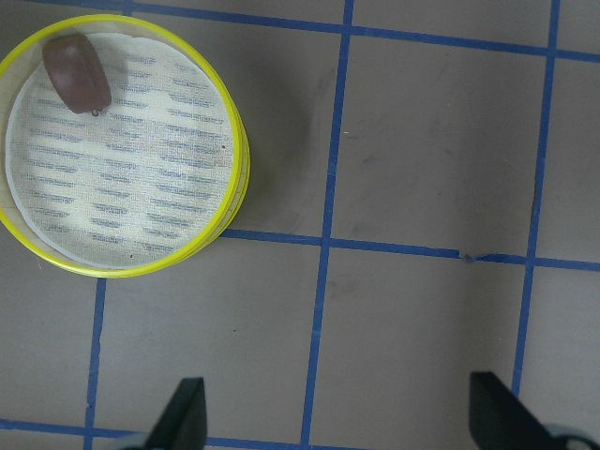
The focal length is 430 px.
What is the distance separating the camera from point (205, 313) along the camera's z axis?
48.3 centimetres

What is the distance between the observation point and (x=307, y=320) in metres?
0.49

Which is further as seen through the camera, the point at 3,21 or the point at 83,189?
the point at 3,21

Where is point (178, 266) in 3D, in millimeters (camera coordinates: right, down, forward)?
(-141, 49, 481)

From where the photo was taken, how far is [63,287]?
47.6 cm

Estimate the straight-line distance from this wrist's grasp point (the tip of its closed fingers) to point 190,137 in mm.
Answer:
293

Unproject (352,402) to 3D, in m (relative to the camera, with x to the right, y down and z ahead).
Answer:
(0.054, 0.205, 0.491)

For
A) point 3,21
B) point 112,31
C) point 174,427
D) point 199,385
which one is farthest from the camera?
point 3,21

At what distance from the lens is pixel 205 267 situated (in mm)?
481

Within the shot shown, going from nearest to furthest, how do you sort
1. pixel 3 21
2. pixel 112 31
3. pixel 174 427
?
pixel 174 427 < pixel 112 31 < pixel 3 21

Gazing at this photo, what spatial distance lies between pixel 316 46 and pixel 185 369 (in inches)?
15.28

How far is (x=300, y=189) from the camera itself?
483 millimetres

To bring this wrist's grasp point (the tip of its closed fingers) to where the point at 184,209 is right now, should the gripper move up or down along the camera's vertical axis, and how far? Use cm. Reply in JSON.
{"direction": "up", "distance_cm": 7.2}

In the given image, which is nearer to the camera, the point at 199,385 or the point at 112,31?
the point at 199,385

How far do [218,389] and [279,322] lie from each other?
0.10m

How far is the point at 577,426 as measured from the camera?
500mm

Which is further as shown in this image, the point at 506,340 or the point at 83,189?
the point at 506,340

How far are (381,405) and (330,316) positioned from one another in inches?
4.64

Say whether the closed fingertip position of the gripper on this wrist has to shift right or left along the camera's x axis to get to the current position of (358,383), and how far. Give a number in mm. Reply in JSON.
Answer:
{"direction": "right", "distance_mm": 49}

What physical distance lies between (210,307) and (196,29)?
0.31 meters

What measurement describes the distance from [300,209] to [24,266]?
1.015ft

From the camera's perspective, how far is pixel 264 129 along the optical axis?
0.48m

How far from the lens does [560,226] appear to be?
0.49 metres

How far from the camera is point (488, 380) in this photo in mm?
136

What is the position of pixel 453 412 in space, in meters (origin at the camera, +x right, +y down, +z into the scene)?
(0.169, 0.218, 0.496)

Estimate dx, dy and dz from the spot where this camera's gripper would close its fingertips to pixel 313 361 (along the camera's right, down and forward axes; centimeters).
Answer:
(-0.2, 9.7, 32.9)

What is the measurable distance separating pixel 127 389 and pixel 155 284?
12.2 cm
